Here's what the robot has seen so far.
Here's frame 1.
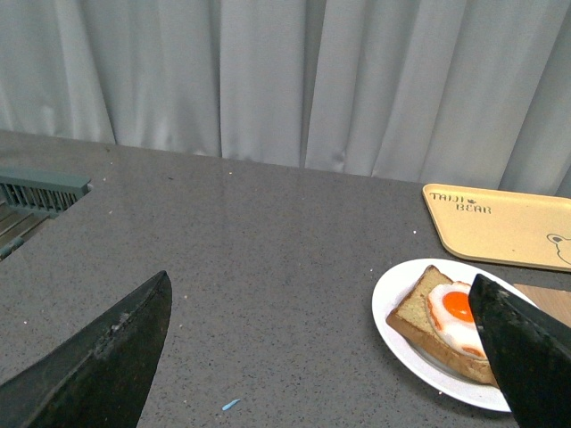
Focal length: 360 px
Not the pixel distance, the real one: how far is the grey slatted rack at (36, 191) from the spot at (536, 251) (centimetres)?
roughly 88.2 cm

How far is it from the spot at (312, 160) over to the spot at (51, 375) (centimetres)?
Around 70.2 cm.

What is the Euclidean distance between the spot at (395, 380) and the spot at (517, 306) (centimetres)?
That's roughly 31.6 cm.

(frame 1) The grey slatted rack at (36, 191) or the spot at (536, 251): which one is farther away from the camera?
The grey slatted rack at (36, 191) sits farther back.

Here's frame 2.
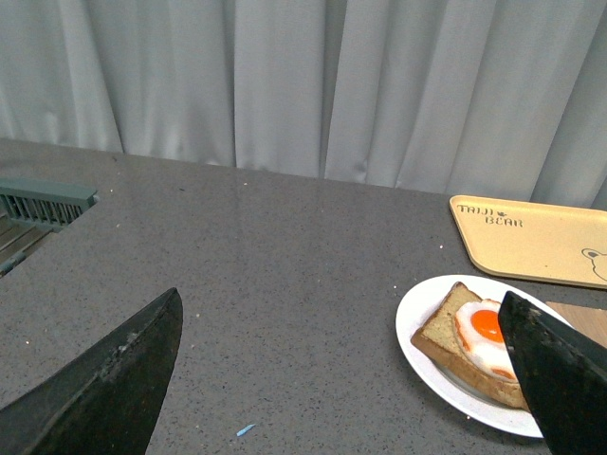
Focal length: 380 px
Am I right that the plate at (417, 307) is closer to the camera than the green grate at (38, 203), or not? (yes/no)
Yes

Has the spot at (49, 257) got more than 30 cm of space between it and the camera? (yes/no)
Yes

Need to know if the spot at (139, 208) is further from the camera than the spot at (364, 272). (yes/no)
Yes

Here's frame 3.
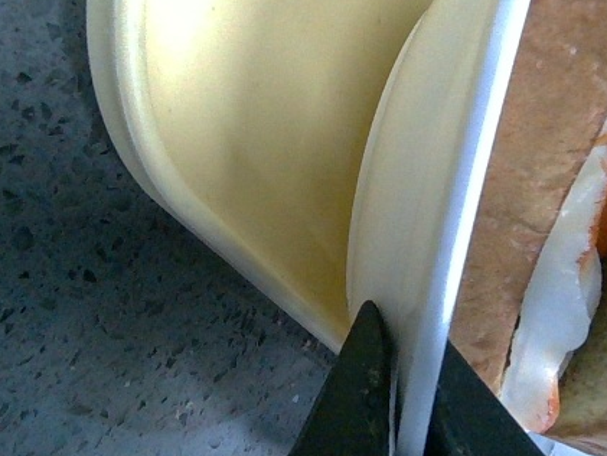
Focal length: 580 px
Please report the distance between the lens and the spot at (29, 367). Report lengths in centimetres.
Maybe 10.0 cm.

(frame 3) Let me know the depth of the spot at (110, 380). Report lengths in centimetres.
Roughly 11.3 cm from the viewpoint.

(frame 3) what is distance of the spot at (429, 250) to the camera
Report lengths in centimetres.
Estimated at 7.1 cm.

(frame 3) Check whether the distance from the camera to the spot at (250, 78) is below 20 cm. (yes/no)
Yes

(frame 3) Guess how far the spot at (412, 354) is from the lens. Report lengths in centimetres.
The camera is 7.0 cm from the spot at (412, 354).

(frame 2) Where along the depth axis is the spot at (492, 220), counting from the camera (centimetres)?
Close to 65.6 cm.

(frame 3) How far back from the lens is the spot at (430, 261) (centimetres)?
Roughly 6.9 cm.

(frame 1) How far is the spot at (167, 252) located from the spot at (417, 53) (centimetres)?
I'd say 51.2 cm.

